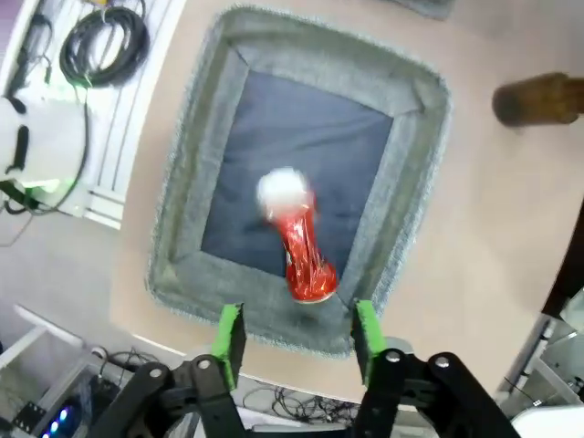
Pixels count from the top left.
The spot at pixel (339,302) sits 363 mm from the camera.
The z-distance from the camera to the spot at pixel (418,162) is 293 mm.
The distance separating the spot at pixel (453,27) and the spot at pixel (418,162) is roughly 190 mm.
